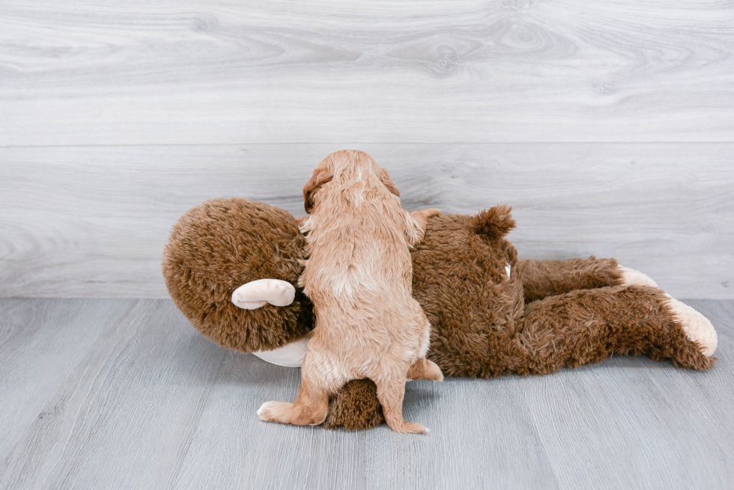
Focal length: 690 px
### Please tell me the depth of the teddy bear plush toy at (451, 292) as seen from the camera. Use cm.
Close to 72.8 cm.

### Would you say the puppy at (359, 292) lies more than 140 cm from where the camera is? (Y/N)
N

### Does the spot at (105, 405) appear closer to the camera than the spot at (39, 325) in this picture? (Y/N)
Y

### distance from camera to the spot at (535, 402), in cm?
70.6 cm, roughly.

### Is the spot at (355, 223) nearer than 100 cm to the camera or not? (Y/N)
Y

